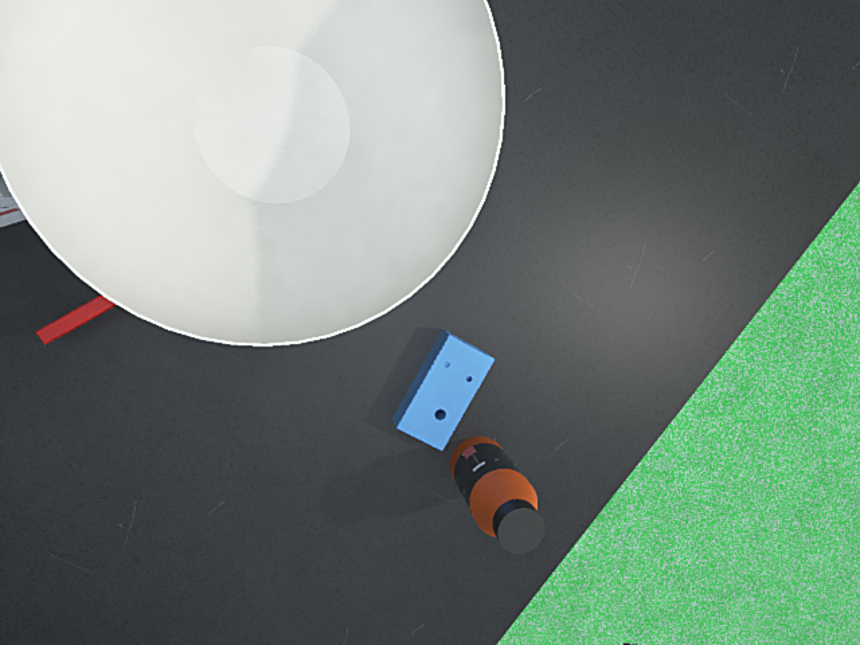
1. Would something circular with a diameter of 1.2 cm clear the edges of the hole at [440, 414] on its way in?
Nope.
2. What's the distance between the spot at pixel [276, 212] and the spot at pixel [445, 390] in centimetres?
17.0 cm.
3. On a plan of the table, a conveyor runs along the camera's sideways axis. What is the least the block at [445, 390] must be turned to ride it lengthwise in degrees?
60°.
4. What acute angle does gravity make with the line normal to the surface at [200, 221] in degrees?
44°.
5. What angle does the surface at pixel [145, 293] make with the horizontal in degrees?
70°.
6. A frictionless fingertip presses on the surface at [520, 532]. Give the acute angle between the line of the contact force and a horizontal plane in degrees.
90°.
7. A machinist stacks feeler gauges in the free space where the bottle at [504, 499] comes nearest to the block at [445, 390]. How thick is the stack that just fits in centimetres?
1.7 cm.
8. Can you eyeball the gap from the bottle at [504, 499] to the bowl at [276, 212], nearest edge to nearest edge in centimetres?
14.2 cm.
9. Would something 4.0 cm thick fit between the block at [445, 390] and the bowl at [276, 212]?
Yep.
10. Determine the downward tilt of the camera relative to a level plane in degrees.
76°.
